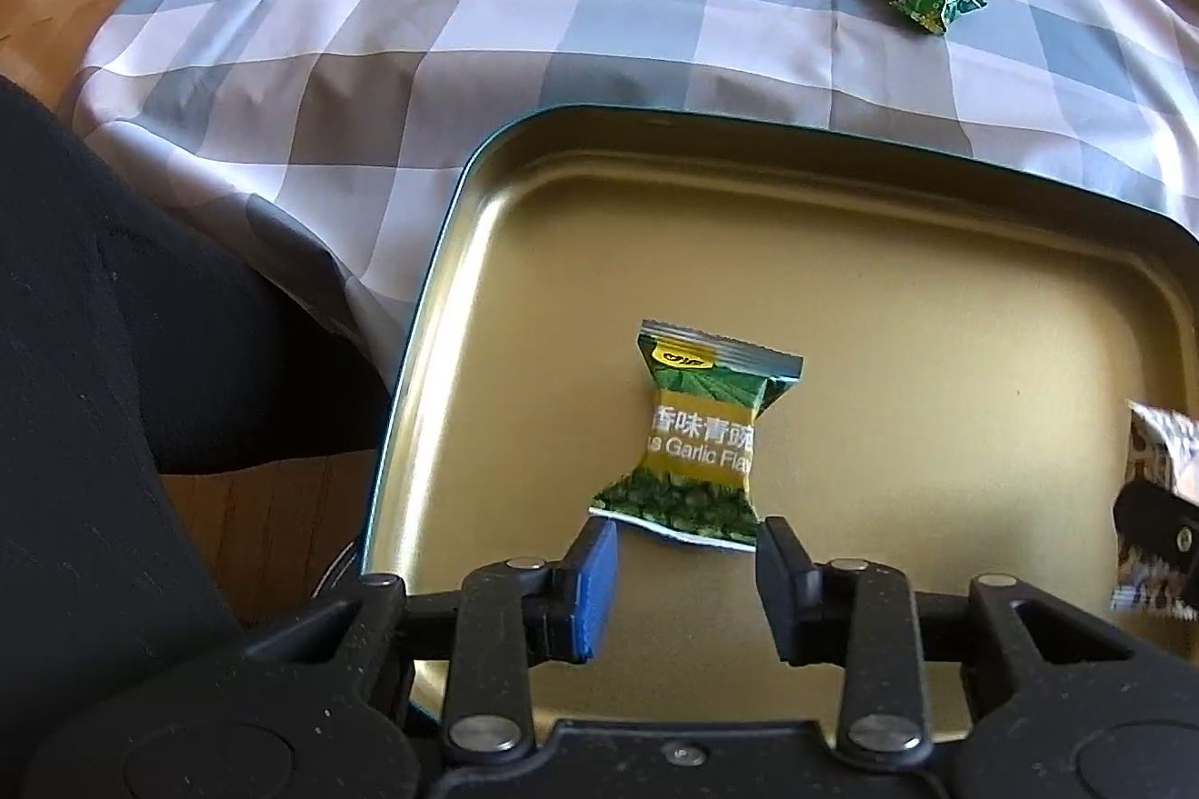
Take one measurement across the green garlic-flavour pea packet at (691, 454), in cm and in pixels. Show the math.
True span ≈ 6.4 cm
Edge pixels: (669, 537), (722, 338)
Span in the image = sqrt((722 - 669)^2 + (537 - 338)^2) = 206 px
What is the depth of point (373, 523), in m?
0.168
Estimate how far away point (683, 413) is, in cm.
19.5
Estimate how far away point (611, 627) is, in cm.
19.7
